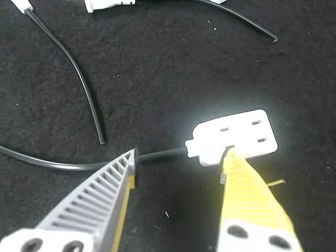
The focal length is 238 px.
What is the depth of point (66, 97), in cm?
17.1
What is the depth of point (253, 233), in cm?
7.4
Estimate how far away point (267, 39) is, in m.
0.201
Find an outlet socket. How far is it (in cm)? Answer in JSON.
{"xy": [233, 137], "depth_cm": 15.1}
